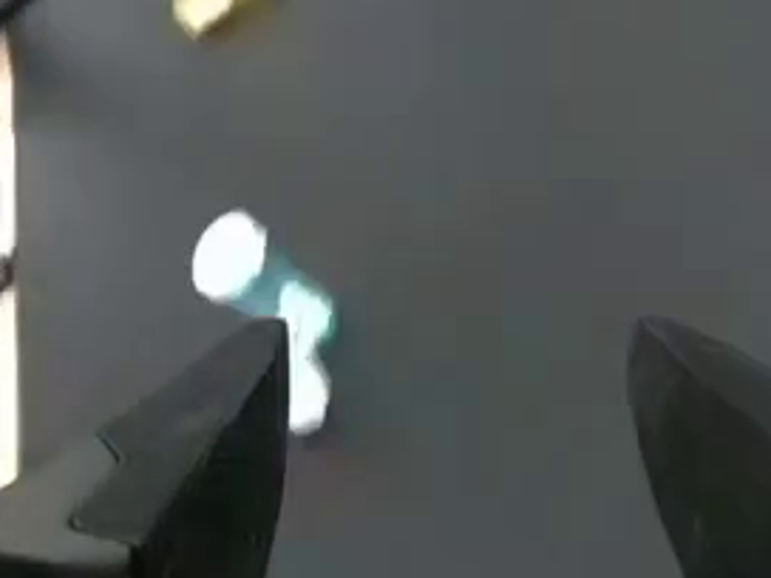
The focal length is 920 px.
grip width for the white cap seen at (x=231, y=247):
33 millimeters.
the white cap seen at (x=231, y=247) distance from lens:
332 millimeters.
